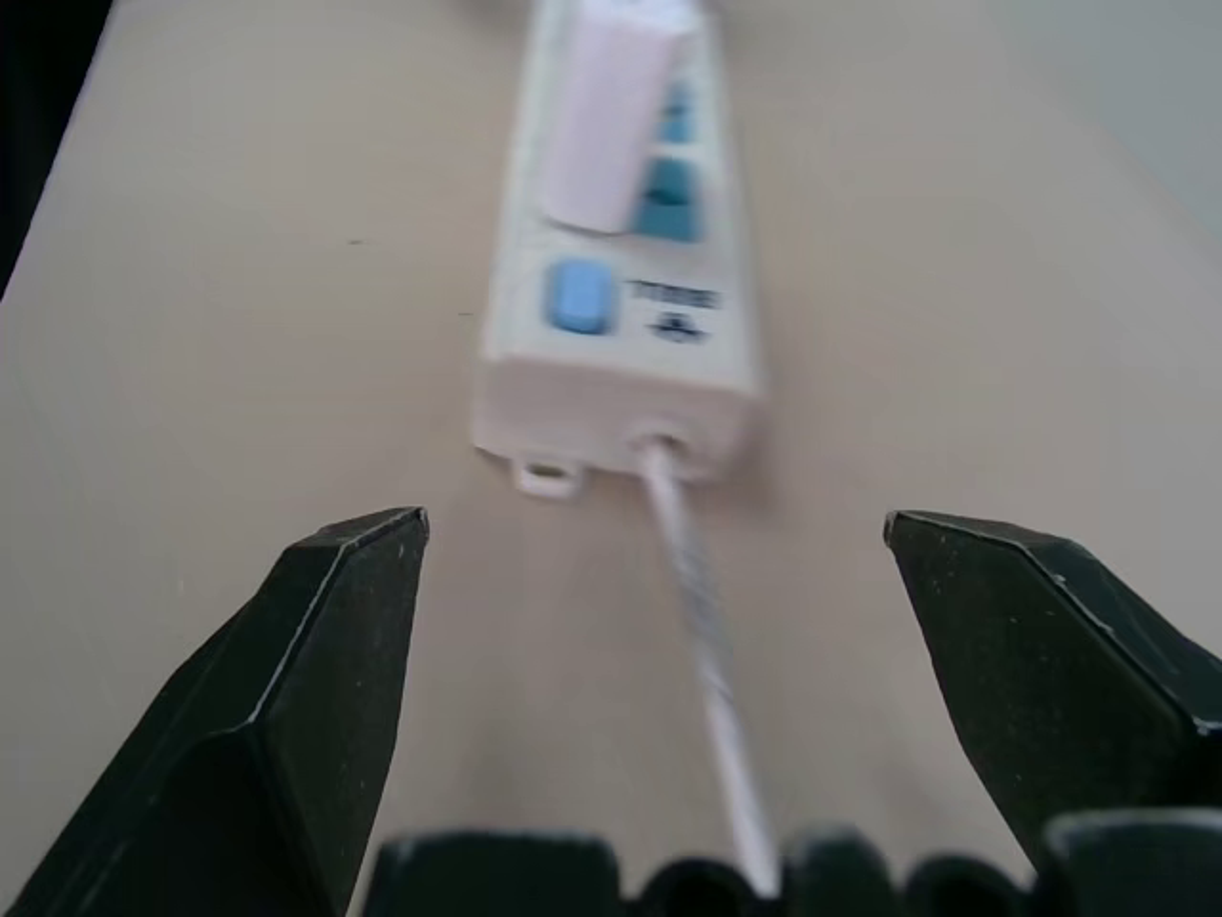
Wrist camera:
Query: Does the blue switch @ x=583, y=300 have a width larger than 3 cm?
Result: no
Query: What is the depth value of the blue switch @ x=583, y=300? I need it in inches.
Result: about 6.2 in
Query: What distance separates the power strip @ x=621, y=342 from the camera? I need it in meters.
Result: about 0.158 m
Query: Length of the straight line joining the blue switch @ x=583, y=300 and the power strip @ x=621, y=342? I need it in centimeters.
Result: about 1.2 cm
